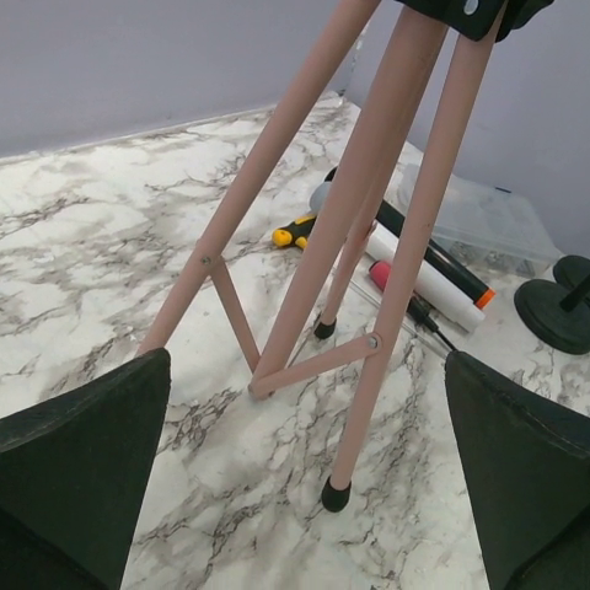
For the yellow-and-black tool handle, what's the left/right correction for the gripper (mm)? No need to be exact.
Left 28 mm
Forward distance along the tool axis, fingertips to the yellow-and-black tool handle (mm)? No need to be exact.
305 mm
